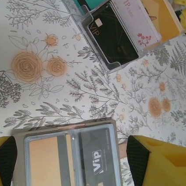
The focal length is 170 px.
| the black VIP card at column 96, row 156 side relative to gripper (left/right) | Right |
| the beige card at column 47, row 162 L-R distance from jaws | Left by 2.6 cm |
| forward gap from fingertips along the approach axis to the black VIP card at column 96, row 156 | 9.5 cm |
